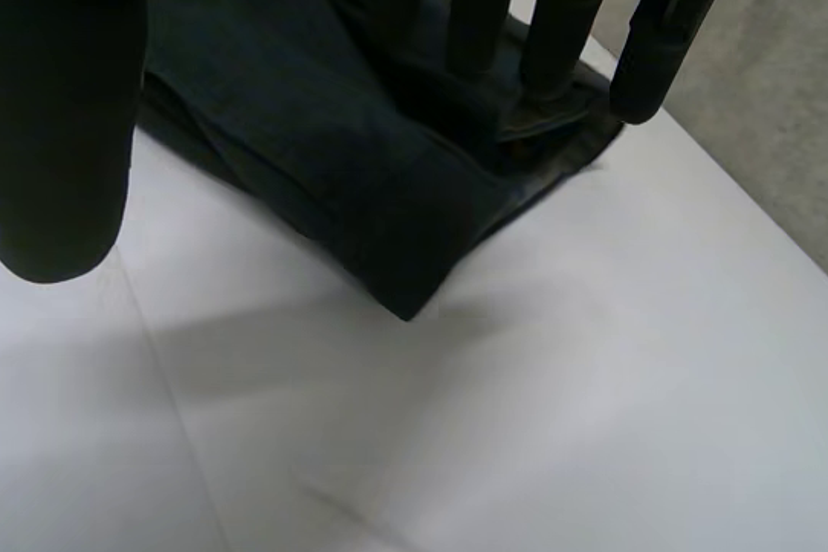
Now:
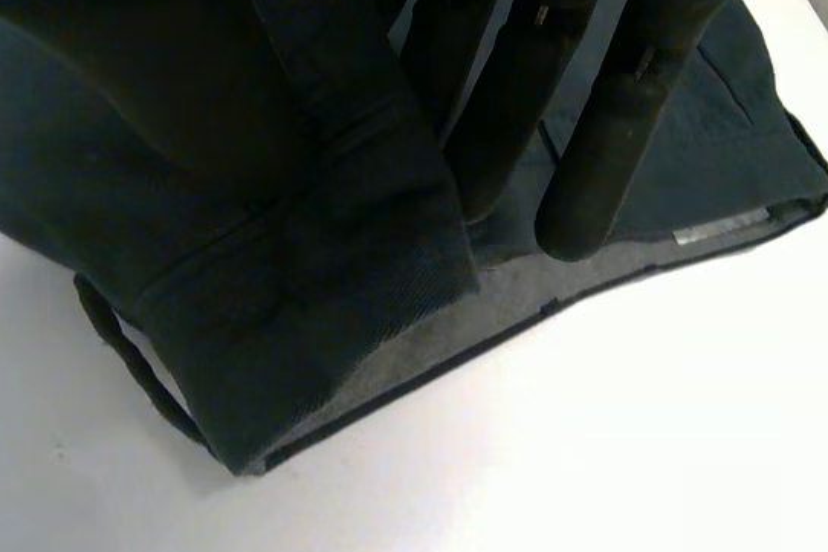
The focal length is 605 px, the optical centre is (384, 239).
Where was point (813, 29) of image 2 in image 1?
[735, 200]
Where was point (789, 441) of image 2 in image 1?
out of view
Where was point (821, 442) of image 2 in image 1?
out of view
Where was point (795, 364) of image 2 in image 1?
out of view
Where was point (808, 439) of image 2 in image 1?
out of view
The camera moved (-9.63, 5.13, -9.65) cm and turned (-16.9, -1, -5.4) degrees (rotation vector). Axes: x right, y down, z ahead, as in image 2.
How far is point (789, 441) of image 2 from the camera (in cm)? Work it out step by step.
Same point in image 1: out of view, so can't triangulate
Depth ≈ 26.6 cm
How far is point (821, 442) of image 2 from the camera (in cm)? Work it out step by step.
Same point in image 1: out of view, so can't triangulate
Depth ≈ 27.9 cm
